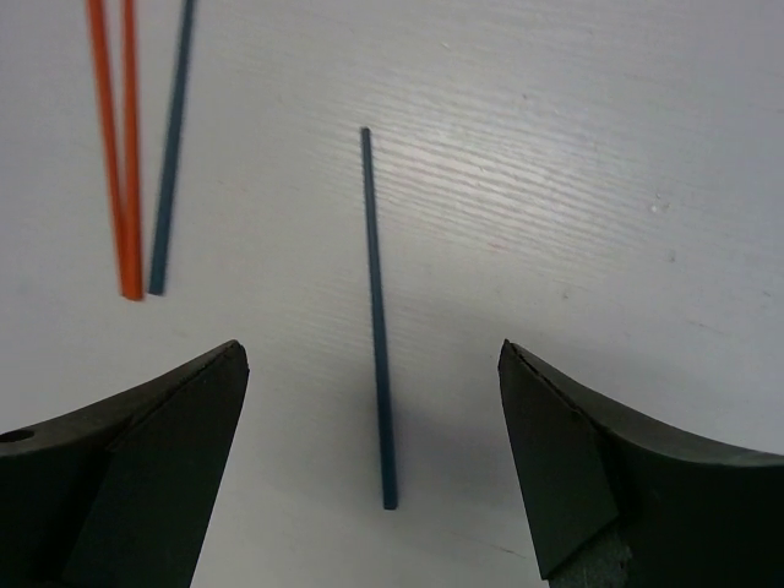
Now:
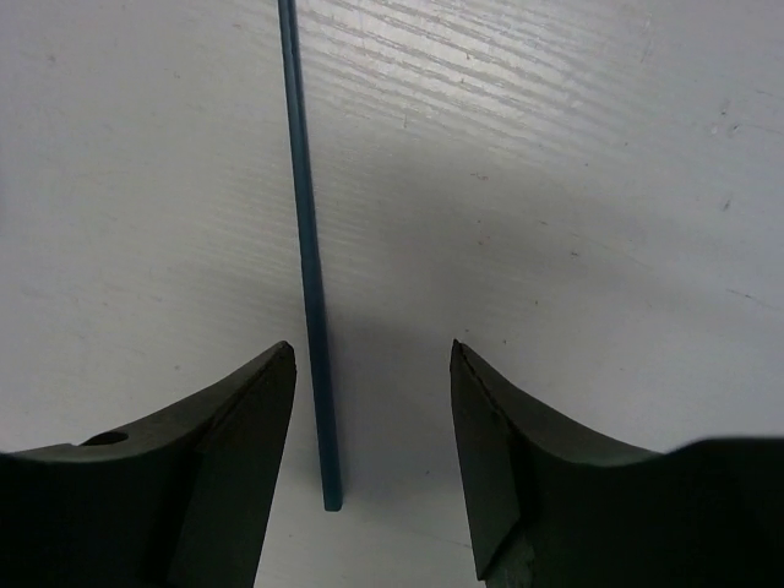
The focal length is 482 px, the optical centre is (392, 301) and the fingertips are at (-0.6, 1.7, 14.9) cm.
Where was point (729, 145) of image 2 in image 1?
[666, 218]
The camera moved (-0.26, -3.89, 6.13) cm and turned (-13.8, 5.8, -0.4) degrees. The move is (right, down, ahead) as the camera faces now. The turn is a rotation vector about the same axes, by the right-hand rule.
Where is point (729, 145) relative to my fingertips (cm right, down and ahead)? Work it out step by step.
Same point in image 1: (666, 218)
Lens distortion: small
Without the rotation = (666, 218) rotated by (13.8, -5.8, 0.4) degrees = (622, 101)
Shift in x = 622 - 729 = -107 px
Pixels from centre = 622 - 392 = 230 px
Depth = (focal length * move right - pixels from centre * move ahead) / shift = (482 * (-0.26) - 230 * 6.13) / (-107) = (-125.32 - 1409.9) / (-107) = -1535.22 / (-107) = 14.3 cm
Right of the camera = (x - centre x) * depth / focal length = (729 - 392) * 14.3 / 482 = 10.0 cm
Down from the camera = (y - centre y) * depth / focal length = (145 - 301) * 14.3 / 482 = -4.6 cm
From the fingertips = (right, down, depth) - fingertips = (10.0, -4.6, 14.3) - (-0.6, 1.7, 14.9) = (10.6, -6.3, -0.6) cm
Between the fingers? no
